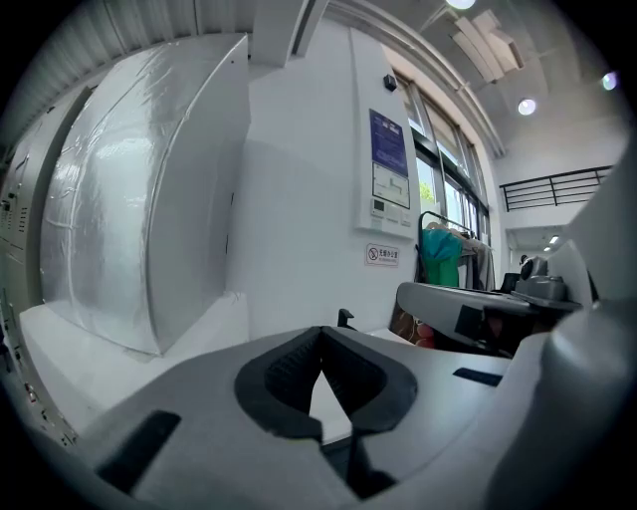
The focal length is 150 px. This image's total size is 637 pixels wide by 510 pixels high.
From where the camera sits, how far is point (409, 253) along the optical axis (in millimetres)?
840

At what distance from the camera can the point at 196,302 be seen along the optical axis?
251mm

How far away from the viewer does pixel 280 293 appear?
0.59 metres

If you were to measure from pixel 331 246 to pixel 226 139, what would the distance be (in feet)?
1.79

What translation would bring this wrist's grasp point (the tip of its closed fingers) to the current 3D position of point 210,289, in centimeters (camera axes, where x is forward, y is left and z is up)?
(22.2, 28.5, -3.7)

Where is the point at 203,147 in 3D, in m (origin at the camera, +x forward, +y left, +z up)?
(0.201, 0.212, 0.196)

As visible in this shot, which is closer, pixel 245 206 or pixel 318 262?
pixel 245 206

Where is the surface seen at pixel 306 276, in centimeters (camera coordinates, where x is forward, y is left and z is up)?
(63.0, 5.4, -9.4)

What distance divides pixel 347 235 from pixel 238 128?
602 millimetres

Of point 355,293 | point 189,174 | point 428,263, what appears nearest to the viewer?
point 189,174

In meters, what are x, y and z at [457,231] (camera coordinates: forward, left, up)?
(0.937, -1.101, 0.181)

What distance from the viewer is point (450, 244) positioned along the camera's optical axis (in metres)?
0.77

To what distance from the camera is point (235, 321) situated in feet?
1.23

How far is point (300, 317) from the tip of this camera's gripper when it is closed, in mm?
561

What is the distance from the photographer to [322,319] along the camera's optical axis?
0.66 meters

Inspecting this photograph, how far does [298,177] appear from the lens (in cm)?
61.6

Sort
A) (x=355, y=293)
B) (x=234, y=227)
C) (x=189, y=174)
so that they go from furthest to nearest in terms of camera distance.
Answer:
(x=355, y=293) → (x=234, y=227) → (x=189, y=174)

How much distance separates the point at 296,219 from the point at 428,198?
5.630 ft

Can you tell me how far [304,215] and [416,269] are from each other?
75.7 centimetres

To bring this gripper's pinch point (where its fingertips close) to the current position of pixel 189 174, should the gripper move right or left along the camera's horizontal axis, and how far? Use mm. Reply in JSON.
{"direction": "left", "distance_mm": 219}

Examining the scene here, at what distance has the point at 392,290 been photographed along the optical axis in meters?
0.80

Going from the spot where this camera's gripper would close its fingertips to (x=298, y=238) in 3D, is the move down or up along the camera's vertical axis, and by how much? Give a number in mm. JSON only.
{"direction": "up", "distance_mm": 119}

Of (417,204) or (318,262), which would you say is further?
(417,204)

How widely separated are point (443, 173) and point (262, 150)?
2.08m

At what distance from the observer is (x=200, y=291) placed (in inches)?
10.70

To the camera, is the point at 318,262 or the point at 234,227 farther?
the point at 318,262

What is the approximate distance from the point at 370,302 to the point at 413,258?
0.41 meters
